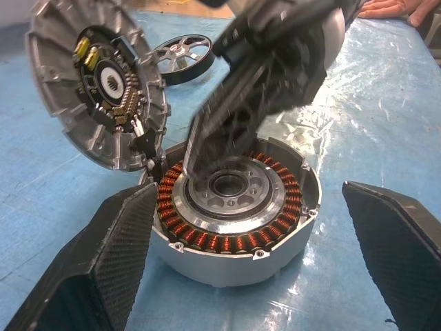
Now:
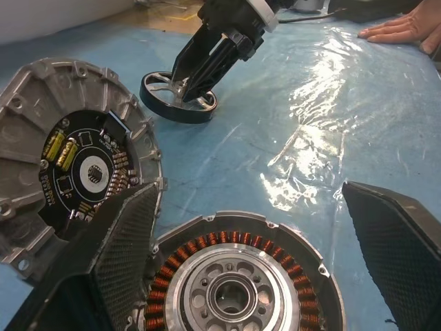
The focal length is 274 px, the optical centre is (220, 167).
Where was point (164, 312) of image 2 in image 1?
[172, 197]
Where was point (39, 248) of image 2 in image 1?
[76, 116]
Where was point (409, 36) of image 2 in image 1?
[397, 11]
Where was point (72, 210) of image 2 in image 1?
[97, 103]
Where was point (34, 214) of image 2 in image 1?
[72, 90]
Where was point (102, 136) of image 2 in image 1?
[116, 55]
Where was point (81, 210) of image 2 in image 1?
[104, 107]
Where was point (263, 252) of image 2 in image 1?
[256, 159]
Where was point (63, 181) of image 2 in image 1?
[90, 79]
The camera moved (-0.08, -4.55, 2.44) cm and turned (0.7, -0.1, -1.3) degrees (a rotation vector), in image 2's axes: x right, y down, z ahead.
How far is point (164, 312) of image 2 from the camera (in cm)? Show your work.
Match in image 1: (172, 197)
Lens distortion: small
Without the rotation = (172, 197) rotated by (-0.7, 0.1, 1.3) degrees = (172, 199)
Shift in y = 199 - 312 = -113 px
Pixels from centre = 199 - 167 = 32 px
Depth = (focal length × move down - pixels from centre × move ahead) / shift = (274 × (-4.55) - 32 × 2.44) / (-113) = (-1246.7 - 78.08) / (-113) = -1324.78 / (-113) = 11.7 cm
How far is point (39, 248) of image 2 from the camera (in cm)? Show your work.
Match in image 1: (76, 116)
Lens distortion: small
Without the rotation = (76, 116) rotated by (-0.7, 0.1, 1.3) degrees = (78, 116)
Shift in y = 116 - 248 = -132 px
Pixels from centre = 116 - 167 = -51 px
Depth = (focal length × move down - pixels from centre × move ahead) / shift = (274 × (-4.55) - (-51) × 2.44) / (-132) = (-1246.7 - (-124.44)) / (-132) = -1122.26 / (-132) = 8.5 cm
